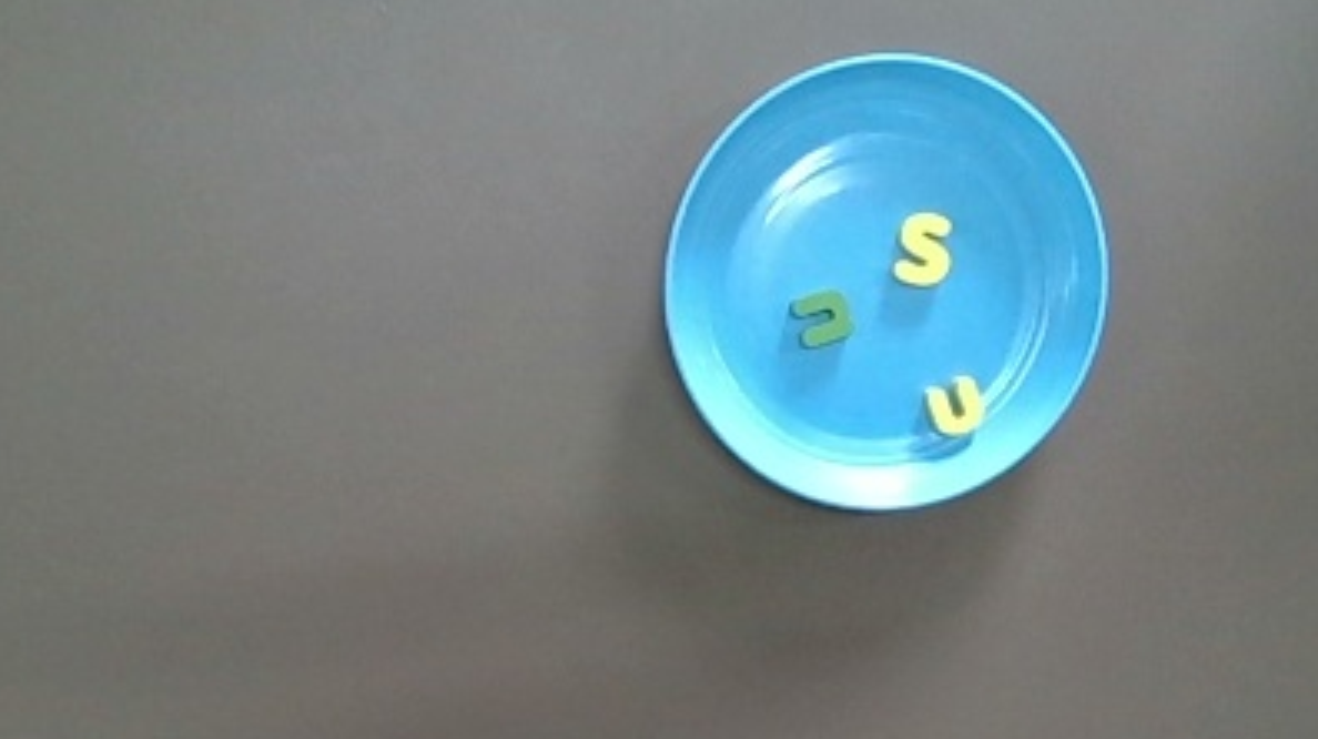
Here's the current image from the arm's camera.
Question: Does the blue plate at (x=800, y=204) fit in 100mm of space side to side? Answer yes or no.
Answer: no

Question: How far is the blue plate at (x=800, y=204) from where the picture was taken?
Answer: 57.1cm, roughly.

